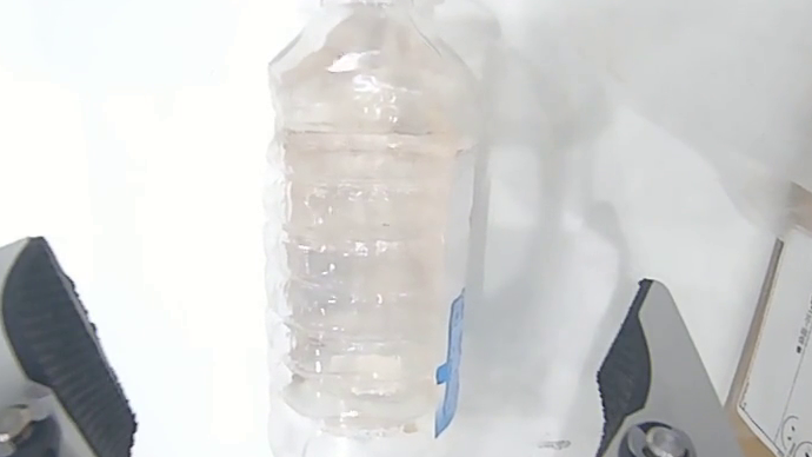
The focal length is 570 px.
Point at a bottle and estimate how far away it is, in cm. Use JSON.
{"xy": [373, 151], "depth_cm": 14.2}
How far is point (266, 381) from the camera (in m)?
0.246
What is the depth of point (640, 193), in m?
0.194
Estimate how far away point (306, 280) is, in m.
0.159
